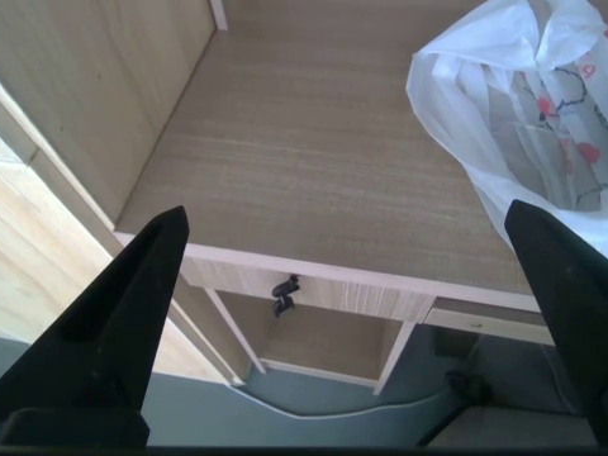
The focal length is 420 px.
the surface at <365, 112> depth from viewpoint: 447 millimetres.
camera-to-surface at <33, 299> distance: 580 millimetres.
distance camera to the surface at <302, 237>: 371 millimetres.
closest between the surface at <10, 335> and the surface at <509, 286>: The surface at <509, 286>.
